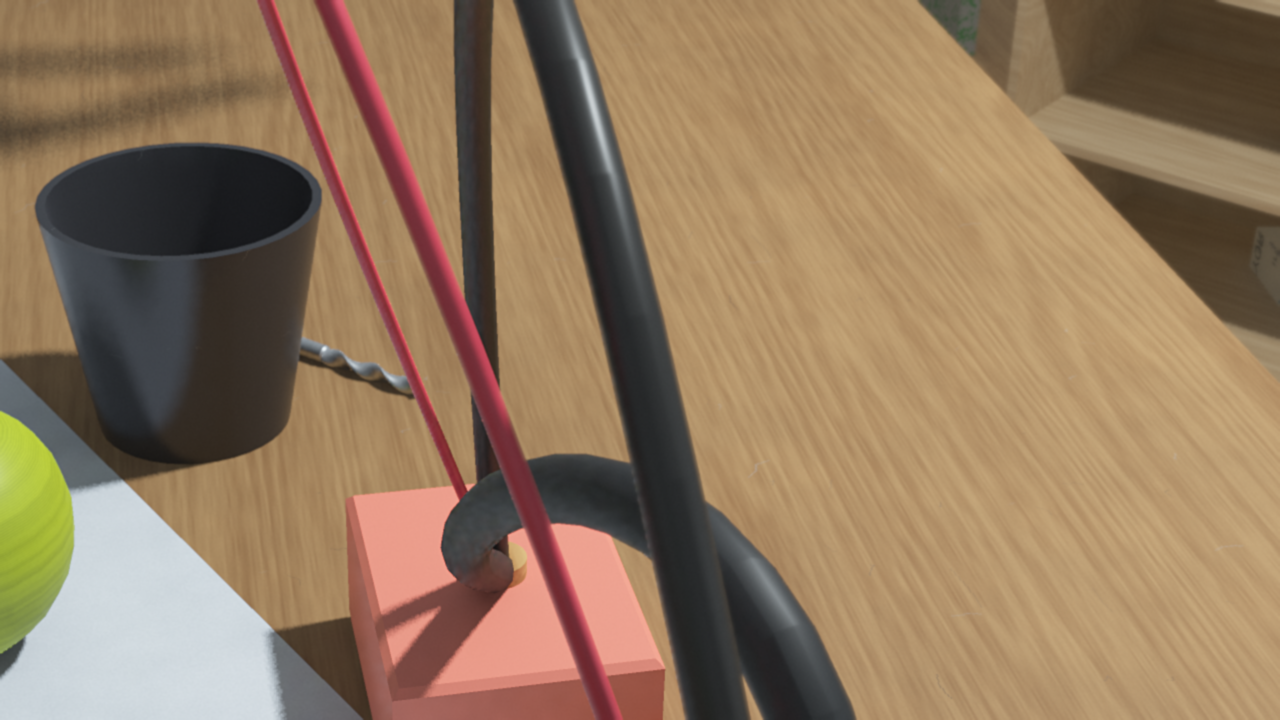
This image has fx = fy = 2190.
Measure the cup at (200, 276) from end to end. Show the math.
Physical span ≈ 10.5 cm
Edge pixels: (160, 144), (254, 450)
Apparent span = √((254 - 160)² + (450 - 144)²) = 320 px
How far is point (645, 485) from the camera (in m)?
0.24
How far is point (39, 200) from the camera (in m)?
0.67
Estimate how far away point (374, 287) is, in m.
0.48
